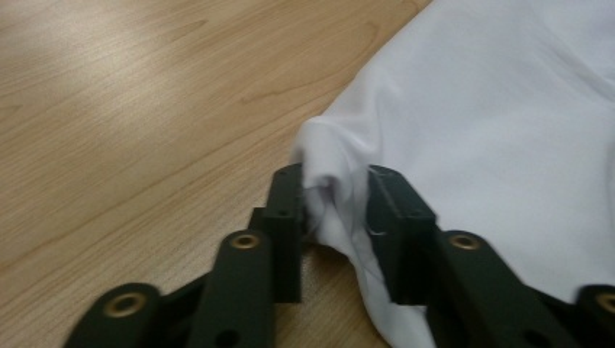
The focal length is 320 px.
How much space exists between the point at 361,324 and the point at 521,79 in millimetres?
152

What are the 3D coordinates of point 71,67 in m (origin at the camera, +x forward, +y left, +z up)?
(0.138, 0.105, 0.047)

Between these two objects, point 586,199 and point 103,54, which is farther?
point 103,54

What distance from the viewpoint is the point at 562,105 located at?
15.6 cm

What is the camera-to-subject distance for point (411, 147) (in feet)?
0.40

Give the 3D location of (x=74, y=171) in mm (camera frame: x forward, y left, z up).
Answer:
(112, 84, 1)

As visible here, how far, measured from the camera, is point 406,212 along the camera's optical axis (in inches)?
2.89

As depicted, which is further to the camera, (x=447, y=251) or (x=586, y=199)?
(x=586, y=199)

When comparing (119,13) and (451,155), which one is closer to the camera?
(451,155)

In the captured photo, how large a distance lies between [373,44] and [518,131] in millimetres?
85

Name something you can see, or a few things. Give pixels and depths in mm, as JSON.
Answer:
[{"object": "garment", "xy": [508, 131], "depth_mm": 138}]

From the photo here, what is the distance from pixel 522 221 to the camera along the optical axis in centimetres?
10.3

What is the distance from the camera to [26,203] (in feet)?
0.34

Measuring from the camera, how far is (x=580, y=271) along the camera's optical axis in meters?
0.10

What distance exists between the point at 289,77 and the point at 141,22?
0.08 metres

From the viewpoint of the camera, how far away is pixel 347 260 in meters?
0.09

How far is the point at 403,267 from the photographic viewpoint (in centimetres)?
7.4

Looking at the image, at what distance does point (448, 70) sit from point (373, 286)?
119mm
